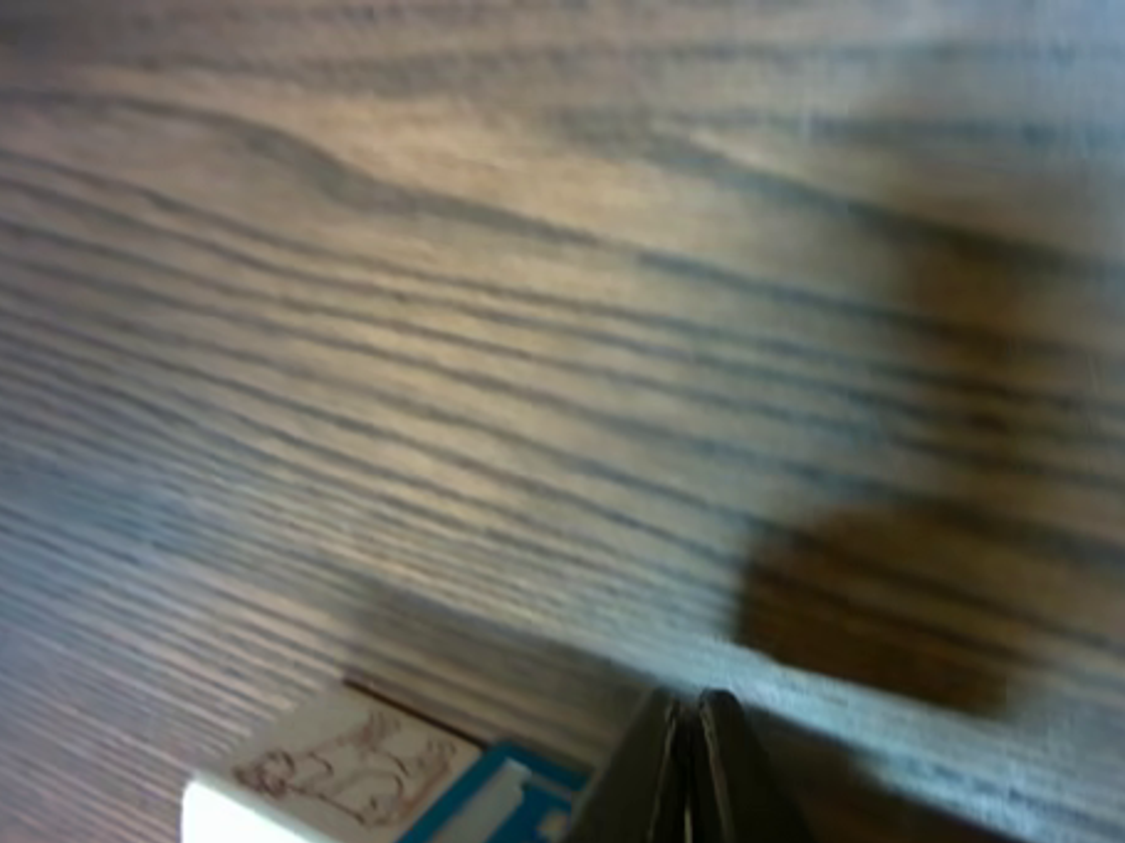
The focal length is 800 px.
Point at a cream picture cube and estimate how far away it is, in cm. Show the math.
Location: (302, 807)
Edges: (189, 788), (448, 788)
Span in pixels = 448 - 189 = 259 px
Physical span ≈ 3.4 cm
Distance = focal length · physical span / span in pixels = 800 · 3.4 / 259 = 10.5 cm
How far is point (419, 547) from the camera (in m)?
0.124
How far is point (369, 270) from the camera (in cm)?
11.7
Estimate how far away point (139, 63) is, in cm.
12.5
